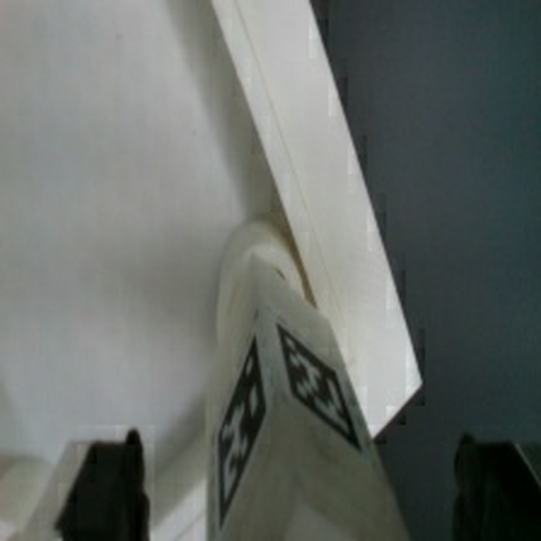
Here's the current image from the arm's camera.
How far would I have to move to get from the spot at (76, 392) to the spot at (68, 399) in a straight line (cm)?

0.4 cm

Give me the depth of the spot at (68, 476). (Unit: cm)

7.3 cm

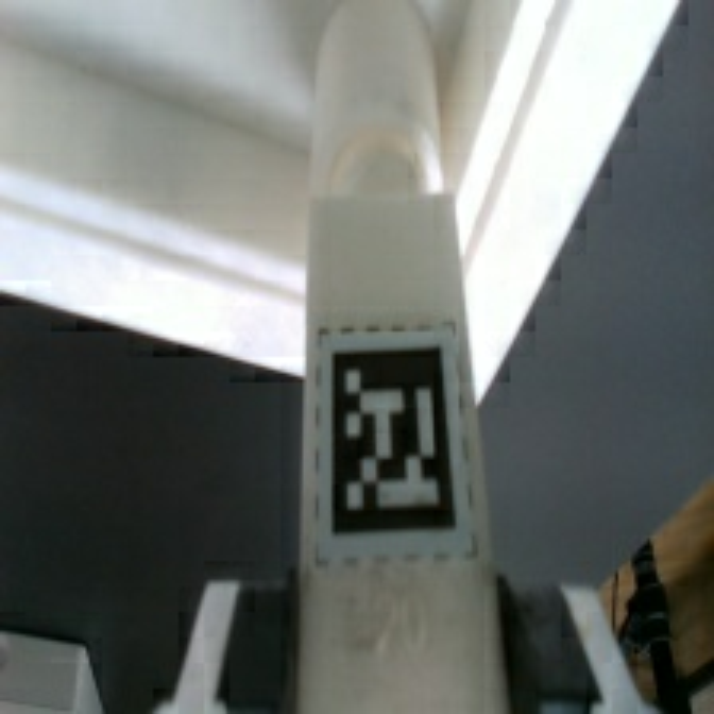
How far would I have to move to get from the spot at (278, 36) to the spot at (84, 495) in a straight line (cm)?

19.4 cm

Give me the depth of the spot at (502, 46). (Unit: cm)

10.6 cm

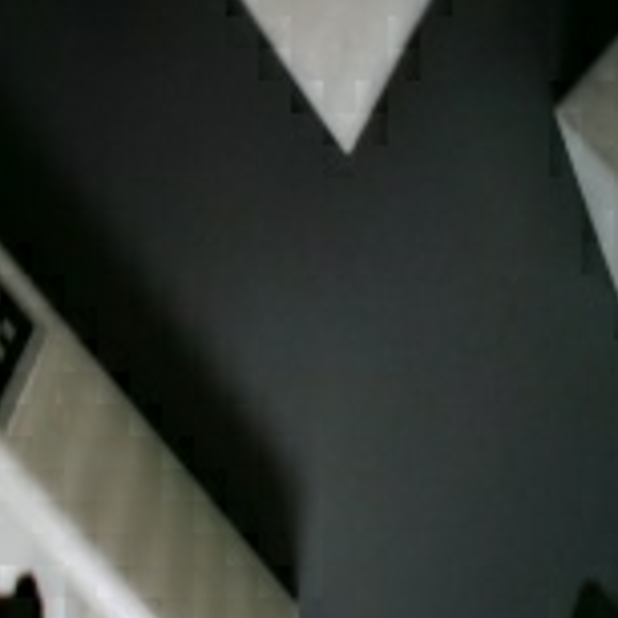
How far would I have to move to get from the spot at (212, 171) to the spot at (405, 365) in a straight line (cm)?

4.9 cm

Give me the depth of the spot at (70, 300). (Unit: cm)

13.6 cm

